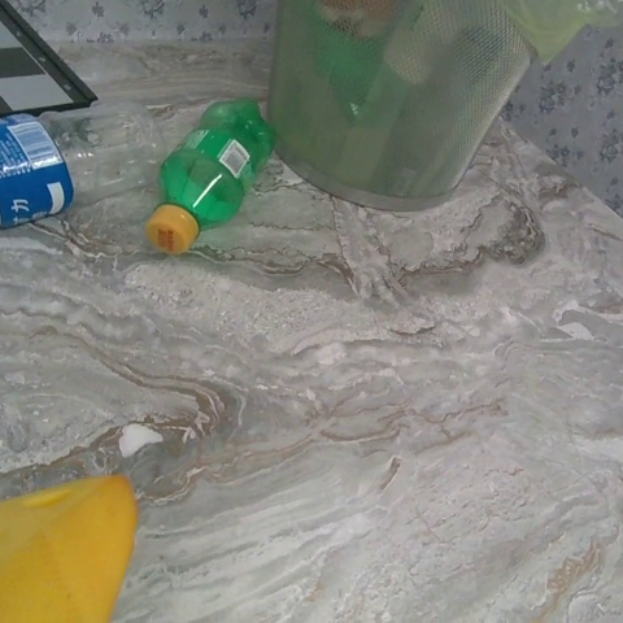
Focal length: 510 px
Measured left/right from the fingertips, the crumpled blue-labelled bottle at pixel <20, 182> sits 224 millimeters to the left.
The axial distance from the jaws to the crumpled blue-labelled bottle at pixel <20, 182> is 240 millimeters.
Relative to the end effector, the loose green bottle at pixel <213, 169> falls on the left.
